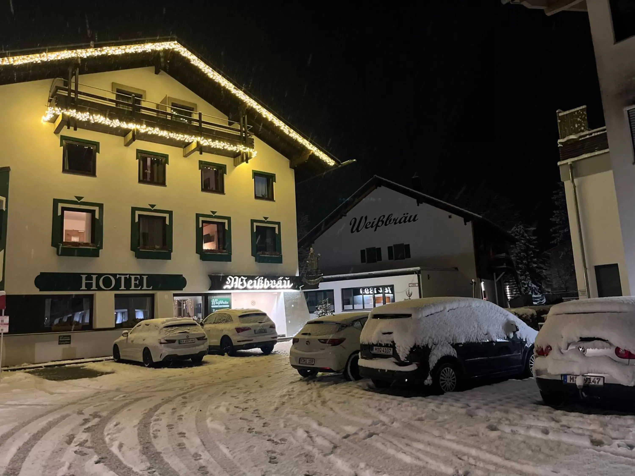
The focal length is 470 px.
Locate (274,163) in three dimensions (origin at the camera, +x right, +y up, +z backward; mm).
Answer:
(-2358, 4065, -25781)

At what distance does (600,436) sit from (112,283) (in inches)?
712

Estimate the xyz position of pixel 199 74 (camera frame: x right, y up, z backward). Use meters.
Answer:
(-5.73, 7.92, -22.98)

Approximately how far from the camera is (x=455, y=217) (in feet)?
107

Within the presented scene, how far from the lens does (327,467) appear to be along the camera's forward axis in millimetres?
5145

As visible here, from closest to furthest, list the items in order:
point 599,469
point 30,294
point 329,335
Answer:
1. point 599,469
2. point 329,335
3. point 30,294

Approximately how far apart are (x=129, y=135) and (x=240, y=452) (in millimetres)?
17979

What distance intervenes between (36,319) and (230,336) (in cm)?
730

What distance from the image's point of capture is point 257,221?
24.5m

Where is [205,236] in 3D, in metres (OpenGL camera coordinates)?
(-5.45, 0.09, -23.08)

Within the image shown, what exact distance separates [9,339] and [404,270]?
20.4 m

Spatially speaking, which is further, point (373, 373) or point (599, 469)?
point (373, 373)

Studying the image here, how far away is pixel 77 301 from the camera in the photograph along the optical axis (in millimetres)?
18781

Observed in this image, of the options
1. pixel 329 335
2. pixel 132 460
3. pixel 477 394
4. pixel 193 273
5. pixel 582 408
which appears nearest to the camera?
pixel 132 460

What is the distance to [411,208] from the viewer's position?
1348 inches

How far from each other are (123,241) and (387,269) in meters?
20.2

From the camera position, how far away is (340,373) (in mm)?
11320

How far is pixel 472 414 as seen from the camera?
279 inches

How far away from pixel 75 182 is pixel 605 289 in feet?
66.1

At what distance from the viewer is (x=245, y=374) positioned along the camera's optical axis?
12523 millimetres

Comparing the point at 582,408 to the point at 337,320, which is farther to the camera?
the point at 337,320

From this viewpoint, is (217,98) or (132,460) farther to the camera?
(217,98)

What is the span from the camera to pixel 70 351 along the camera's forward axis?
1814 centimetres
